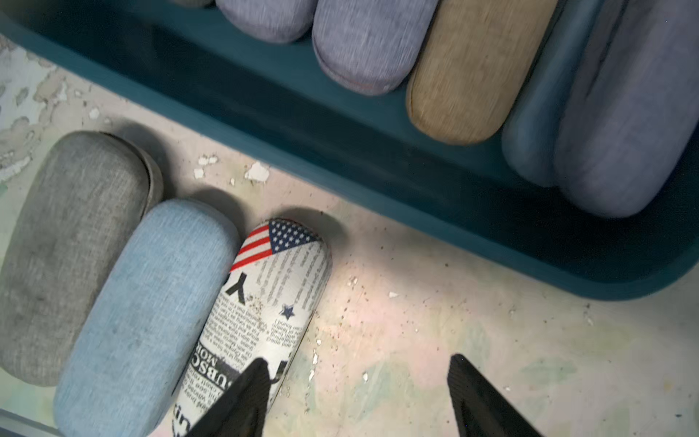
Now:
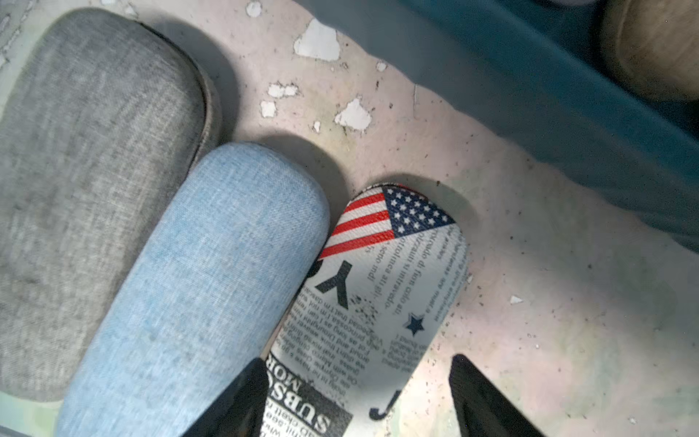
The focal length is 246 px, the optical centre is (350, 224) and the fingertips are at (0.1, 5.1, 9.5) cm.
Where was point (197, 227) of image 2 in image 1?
[142, 257]
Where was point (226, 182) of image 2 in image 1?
[160, 226]
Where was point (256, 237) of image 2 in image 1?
[179, 260]
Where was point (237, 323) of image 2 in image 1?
[169, 318]
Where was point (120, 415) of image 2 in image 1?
[94, 387]
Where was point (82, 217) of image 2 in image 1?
[70, 256]
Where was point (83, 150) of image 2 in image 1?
[71, 215]
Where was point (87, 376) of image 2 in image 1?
[74, 361]
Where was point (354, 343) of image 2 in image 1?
[249, 328]
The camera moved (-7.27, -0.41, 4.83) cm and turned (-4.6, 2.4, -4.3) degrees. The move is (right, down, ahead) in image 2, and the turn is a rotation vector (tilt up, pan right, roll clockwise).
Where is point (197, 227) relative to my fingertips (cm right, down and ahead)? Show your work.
Same point in image 1: (142, 257)
Lens distortion: small
Corrected for the turn = (142, 257) rotated by (4.6, -2.4, 4.3) degrees = (124, 221)
Shift in x = 124 − 197 = -73 px
Pixels from centre = 124 − 350 = -226 px
Depth = (focal length × move right − pixels from centre × move ahead) ÷ shift = (246 × (-7.27) − (-226) × 4.83) ÷ (-73) = (-1788.42 − (-1091.58)) ÷ (-73) = -696.84 ÷ (-73) = 9.5 cm
Right of the camera = (x − centre x) × depth ÷ focal length = (197 − 350) × 9.5 ÷ 246 = -5.9 cm
Down from the camera = (y − centre y) × depth ÷ focal length = (227 − 224) × 9.5 ÷ 246 = 0.1 cm
Offset = (right, down, depth) − fingertips = (-5.9, 0.1, 9.5) − (0.1, 5.1, 9.5) = (-6.0, -5.0, 0.0) cm
Between the fingers? no
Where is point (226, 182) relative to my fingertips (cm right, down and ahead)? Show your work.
Same point in image 1: (160, 226)
Lens distortion: small
Corrected for the turn = (160, 226) rotated by (4.6, -2.4, 4.3) degrees = (143, 191)
Shift in x = 143 − 226 = -83 px
Pixels from centre = 143 − 350 = -207 px
Depth = (focal length × move right − pixels from centre × move ahead) ÷ shift = (246 × (-7.27) − (-207) × 4.83) ÷ (-83) = (-1788.42 − (-999.81)) ÷ (-83) = -788.61 ÷ (-83) = 9.5 cm
Right of the camera = (x − centre x) × depth ÷ focal length = (226 − 350) × 9.5 ÷ 246 = -4.8 cm
Down from the camera = (y − centre y) × depth ÷ focal length = (182 − 224) × 9.5 ÷ 246 = -1.6 cm
Offset = (right, down, depth) − fingertips = (-4.8, -1.6, 9.5) − (0.1, 5.1, 9.5) = (-4.9, -6.7, 0.0) cm
Between the fingers? no
